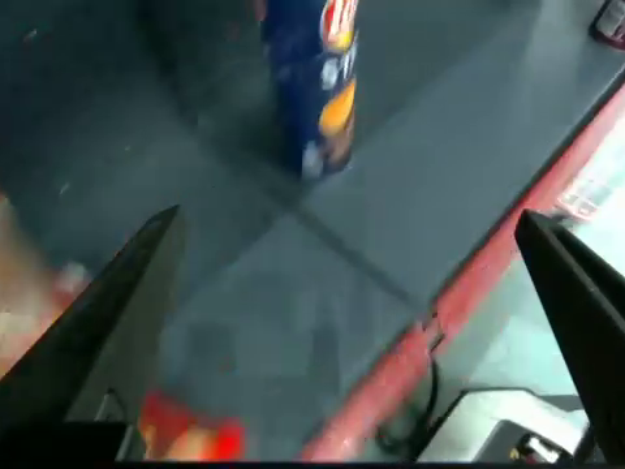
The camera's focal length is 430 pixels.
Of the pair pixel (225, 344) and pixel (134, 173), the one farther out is pixel (134, 173).
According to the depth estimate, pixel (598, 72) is 44.6 centimetres from the camera.
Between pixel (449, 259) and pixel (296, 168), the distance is 15.3 centimetres.
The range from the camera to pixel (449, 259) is 34.4 centimetres.
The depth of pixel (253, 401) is 29.6 centimetres.
